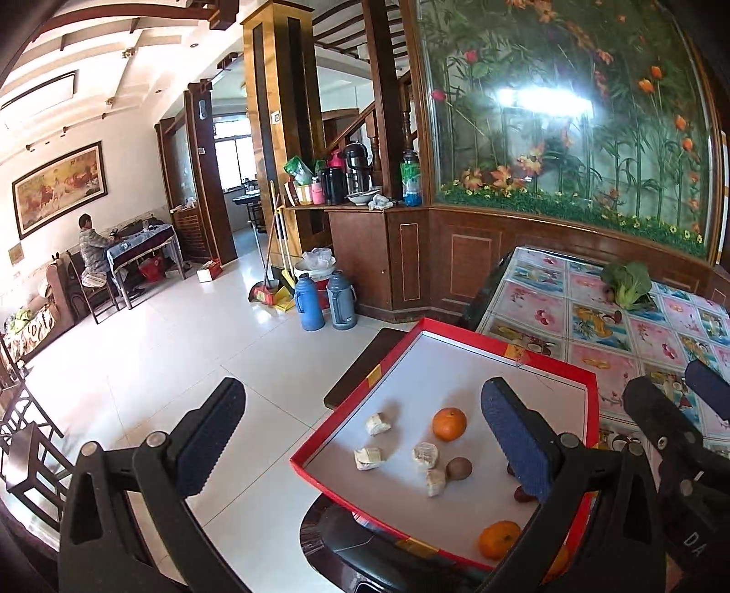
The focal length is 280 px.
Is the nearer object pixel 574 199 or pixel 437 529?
pixel 437 529

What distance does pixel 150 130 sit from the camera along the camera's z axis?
9.735 ft

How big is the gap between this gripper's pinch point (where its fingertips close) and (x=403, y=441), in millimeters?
163

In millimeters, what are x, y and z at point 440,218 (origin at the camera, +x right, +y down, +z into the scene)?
(429, -453, 1454)

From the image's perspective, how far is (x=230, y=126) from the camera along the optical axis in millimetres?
4134

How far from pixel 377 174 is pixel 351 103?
425.7cm

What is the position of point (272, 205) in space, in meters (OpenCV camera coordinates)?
(-0.689, -0.727, 1.990)

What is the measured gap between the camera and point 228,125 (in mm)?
4107

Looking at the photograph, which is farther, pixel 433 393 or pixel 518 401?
pixel 433 393

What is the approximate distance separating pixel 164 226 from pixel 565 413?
3822mm

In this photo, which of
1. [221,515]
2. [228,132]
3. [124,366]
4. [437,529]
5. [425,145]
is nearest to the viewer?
[437,529]

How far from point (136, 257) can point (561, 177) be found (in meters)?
3.86

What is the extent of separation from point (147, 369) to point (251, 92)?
7.331 feet

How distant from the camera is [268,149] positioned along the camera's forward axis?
71.73 inches

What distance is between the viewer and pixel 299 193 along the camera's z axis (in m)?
1.80

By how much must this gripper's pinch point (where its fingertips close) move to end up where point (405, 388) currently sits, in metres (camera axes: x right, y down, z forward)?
(0.050, 0.067, 0.180)

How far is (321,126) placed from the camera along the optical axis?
1.89m

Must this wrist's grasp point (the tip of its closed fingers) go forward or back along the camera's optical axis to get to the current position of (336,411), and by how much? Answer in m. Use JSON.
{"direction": "forward", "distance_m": 0.127}

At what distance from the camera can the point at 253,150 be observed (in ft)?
6.29

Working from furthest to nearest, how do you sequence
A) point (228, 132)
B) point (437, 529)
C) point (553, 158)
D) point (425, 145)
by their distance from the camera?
point (228, 132)
point (425, 145)
point (553, 158)
point (437, 529)

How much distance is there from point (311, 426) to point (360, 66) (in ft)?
16.59

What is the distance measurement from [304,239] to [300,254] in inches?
4.77

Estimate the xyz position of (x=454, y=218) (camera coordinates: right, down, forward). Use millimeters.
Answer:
(497, -444, 1408)

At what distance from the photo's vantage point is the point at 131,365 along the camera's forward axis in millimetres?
1552

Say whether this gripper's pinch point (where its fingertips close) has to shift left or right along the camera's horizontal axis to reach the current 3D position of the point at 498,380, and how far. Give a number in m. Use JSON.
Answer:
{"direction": "right", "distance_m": 0.054}

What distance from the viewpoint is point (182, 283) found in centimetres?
286.4

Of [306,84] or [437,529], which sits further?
[306,84]
